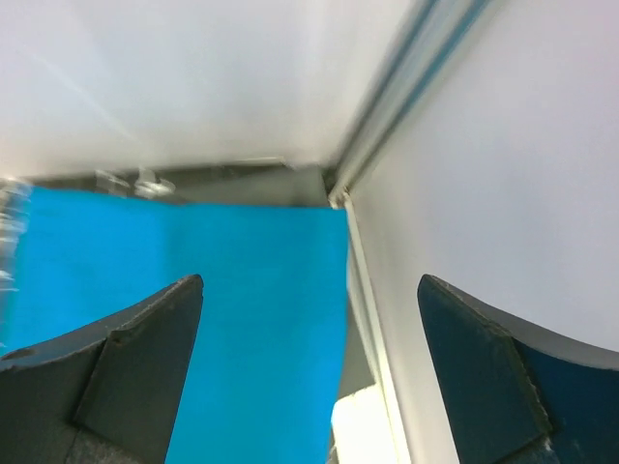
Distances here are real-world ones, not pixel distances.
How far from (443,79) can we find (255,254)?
0.572 ft

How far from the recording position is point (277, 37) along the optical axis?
215mm

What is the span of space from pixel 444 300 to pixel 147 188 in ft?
0.941

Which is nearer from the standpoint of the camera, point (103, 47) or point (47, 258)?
point (103, 47)

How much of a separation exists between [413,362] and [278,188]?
0.183 metres

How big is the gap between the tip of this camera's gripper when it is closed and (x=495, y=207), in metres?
0.114

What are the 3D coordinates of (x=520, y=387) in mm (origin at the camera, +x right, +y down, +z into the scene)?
(43, 31, 77)

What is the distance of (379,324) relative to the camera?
352mm

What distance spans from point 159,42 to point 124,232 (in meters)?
0.140

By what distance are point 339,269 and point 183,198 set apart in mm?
151

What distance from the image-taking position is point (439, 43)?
0.206 m

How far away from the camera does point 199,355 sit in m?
0.264

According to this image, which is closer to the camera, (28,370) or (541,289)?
(28,370)

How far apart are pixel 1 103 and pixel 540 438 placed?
0.302 meters

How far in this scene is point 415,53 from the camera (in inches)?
8.72

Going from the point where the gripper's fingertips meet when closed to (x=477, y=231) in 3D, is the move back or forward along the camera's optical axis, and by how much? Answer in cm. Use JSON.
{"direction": "forward", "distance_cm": 6.5}

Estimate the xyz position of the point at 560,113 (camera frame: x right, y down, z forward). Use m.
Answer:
(0.102, -0.051, 0.155)

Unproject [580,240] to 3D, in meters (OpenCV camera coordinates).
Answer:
(0.109, 0.002, 0.153)

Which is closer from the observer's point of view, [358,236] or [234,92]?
[234,92]

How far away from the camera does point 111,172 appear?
1.077 feet

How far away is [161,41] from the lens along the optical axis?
20.3 cm

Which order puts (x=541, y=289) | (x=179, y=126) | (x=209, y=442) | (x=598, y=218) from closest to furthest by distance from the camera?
(x=598, y=218) < (x=541, y=289) < (x=209, y=442) < (x=179, y=126)

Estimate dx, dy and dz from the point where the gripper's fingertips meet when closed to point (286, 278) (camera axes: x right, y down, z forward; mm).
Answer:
(-18, 13, 137)

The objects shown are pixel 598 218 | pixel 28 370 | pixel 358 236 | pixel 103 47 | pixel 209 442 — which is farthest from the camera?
pixel 358 236

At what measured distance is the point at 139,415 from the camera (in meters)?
0.096

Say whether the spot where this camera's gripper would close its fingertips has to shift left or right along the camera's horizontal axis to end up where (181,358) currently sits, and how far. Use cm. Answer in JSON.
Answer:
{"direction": "left", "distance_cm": 4.2}

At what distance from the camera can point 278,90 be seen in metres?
0.262
